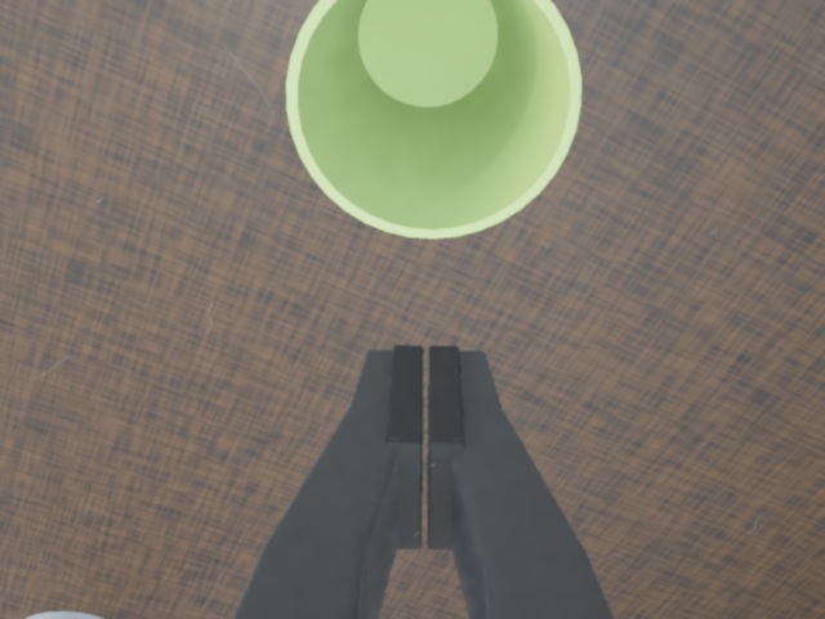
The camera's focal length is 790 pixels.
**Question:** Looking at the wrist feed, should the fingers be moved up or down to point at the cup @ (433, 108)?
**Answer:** Up.

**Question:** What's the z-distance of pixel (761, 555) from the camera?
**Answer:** 0.435 meters.

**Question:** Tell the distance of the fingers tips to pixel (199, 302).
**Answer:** 0.210 meters.

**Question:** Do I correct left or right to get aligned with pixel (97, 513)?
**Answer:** Left.

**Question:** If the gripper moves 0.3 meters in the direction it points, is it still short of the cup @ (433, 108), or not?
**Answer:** No.

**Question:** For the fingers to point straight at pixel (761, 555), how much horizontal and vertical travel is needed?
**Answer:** 0.187 meters right, then 0.238 meters down.

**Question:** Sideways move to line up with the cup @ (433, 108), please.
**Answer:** 0.002 meters right.

